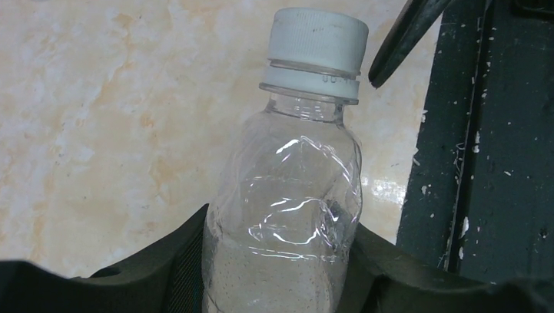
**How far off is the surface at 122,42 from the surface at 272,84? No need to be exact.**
26 centimeters.

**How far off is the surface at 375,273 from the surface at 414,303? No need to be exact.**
2 centimeters.

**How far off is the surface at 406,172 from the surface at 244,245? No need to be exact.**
18 centimeters.

